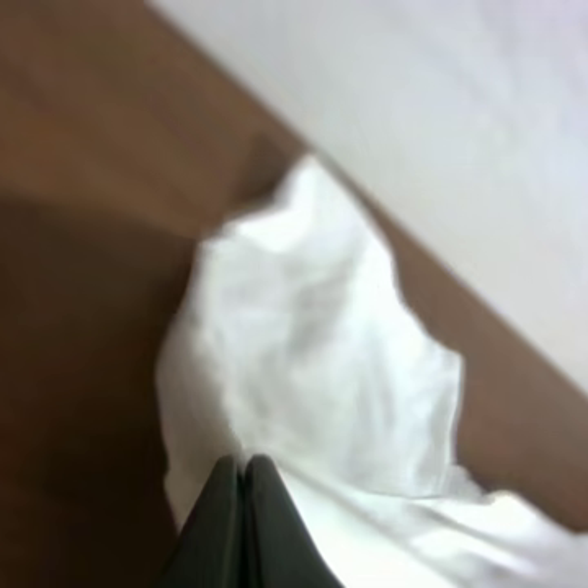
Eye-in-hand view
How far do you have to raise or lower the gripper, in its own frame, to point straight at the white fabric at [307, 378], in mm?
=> 67 down
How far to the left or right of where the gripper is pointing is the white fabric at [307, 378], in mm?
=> 26 right
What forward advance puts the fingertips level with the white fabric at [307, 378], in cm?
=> 12.8
